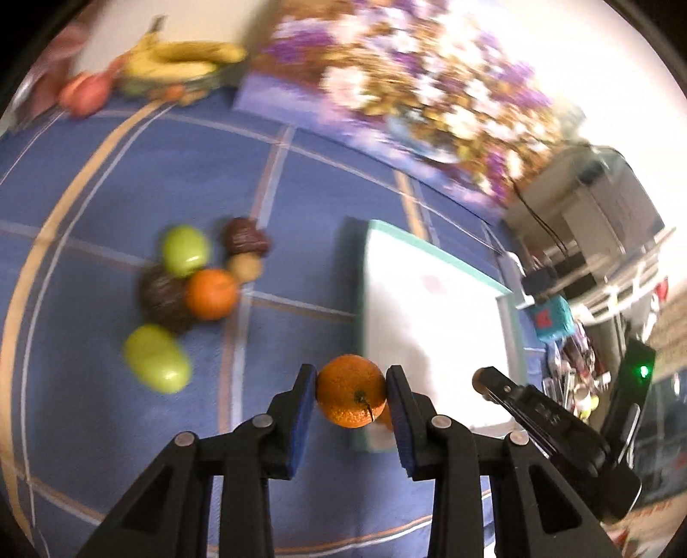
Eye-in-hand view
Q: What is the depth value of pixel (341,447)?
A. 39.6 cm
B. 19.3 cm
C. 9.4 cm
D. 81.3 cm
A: B
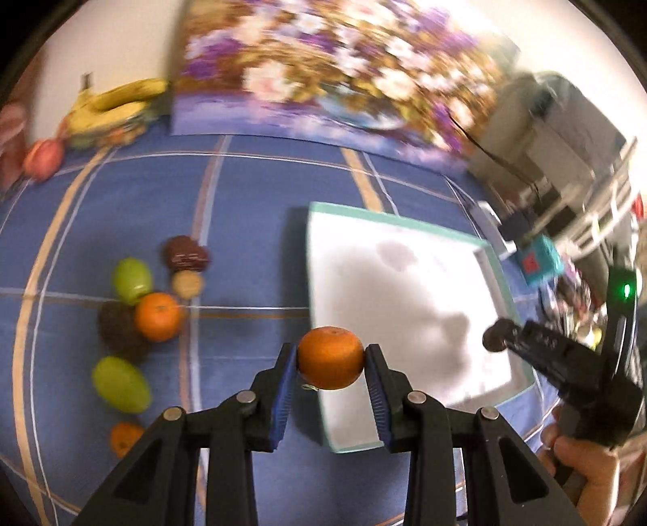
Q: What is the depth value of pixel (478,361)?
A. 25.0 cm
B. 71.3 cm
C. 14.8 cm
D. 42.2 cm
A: A
